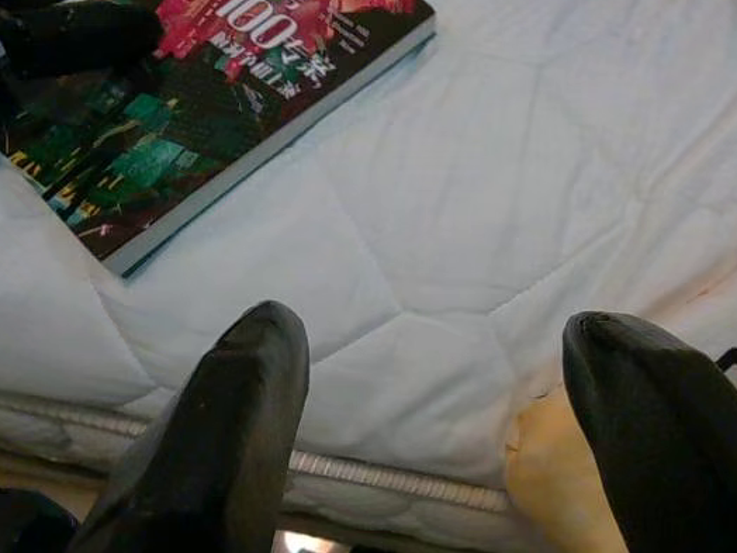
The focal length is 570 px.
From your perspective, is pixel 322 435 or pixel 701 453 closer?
pixel 701 453

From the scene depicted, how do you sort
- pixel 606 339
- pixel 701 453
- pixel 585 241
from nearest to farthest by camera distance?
pixel 701 453
pixel 606 339
pixel 585 241

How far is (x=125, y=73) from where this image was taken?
11.12 inches

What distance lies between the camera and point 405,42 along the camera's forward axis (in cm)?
28.8

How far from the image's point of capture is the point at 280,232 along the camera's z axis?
10.24 inches

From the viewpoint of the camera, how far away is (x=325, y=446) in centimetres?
27.4

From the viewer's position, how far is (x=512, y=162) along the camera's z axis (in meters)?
0.26

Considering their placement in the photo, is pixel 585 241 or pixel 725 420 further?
pixel 585 241

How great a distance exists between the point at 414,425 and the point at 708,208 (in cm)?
16.2

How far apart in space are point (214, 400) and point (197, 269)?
203 millimetres

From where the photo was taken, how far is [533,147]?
26.6 cm

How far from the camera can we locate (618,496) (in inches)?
3.25

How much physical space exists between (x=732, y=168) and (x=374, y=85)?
0.17m

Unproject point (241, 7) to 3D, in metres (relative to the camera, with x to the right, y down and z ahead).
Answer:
(-0.064, -0.135, 0.294)

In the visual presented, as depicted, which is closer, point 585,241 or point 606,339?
point 606,339

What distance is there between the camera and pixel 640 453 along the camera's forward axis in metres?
0.07

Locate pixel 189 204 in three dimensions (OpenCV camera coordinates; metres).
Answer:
(-0.079, -0.032, 0.259)

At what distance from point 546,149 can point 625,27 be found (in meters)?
0.09

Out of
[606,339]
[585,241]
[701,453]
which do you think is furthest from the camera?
[585,241]

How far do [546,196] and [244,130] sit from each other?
14.0 cm

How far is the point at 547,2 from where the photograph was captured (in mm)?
304

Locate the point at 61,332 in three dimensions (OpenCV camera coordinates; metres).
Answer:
(-0.143, 0.026, 0.275)

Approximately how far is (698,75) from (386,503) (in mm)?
262
